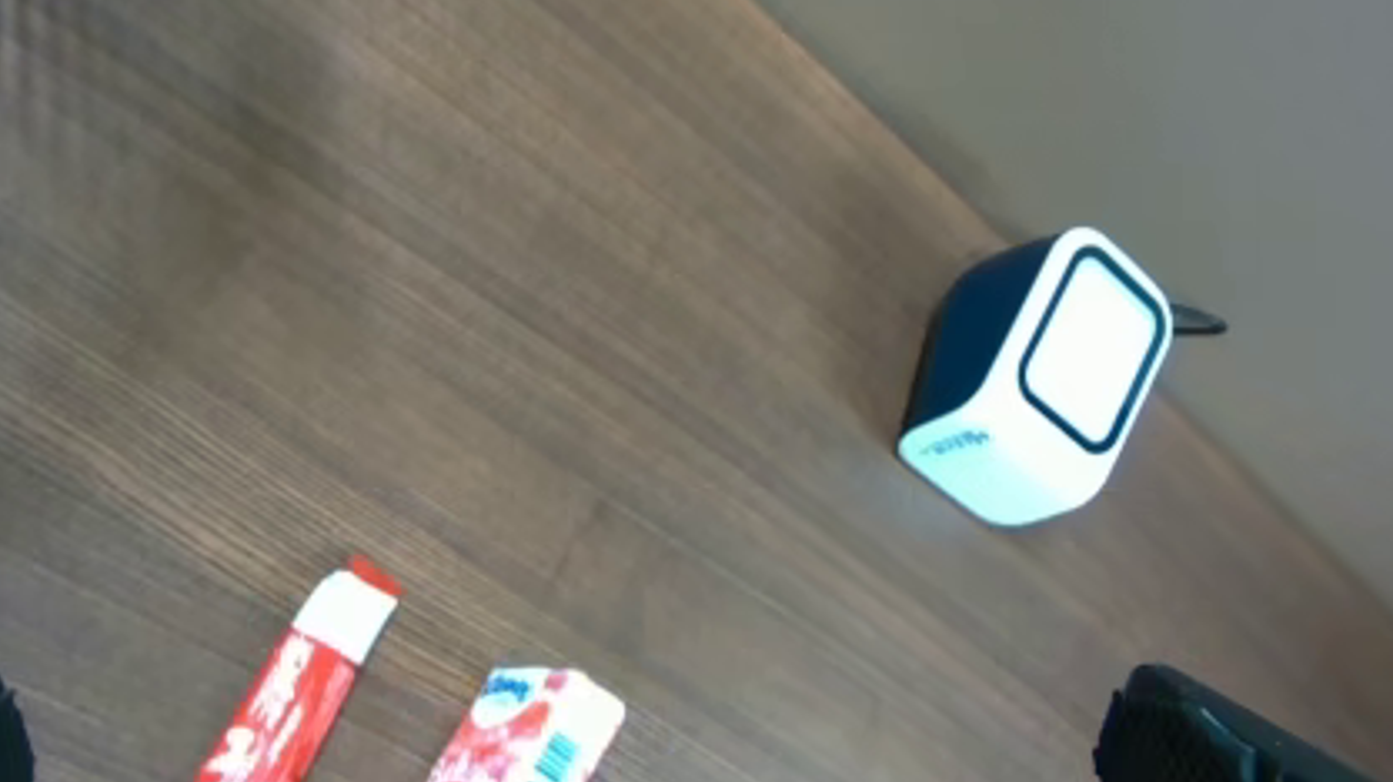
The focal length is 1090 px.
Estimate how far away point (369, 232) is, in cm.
40.6
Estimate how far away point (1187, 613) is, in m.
0.620
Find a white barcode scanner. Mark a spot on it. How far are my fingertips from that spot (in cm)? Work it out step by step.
Where the fingertips would meet: pixel (559, 726), depth ~ 9.5 cm
White barcode scanner: pixel (1047, 345), depth ~ 49.1 cm
Forward = object depth - fingertip depth = 49.1 - 9.5 = 39.6 cm
Right of the fingertips ~ 21.7 cm
Down from the fingertips ~ -3.2 cm
Total distance = sqrt(forward**2 + right**2 + down**2) = sqrt(39.6**2 + 21.7**2 + (-3.2)**2) = 45.3 cm
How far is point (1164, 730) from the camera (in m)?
0.086
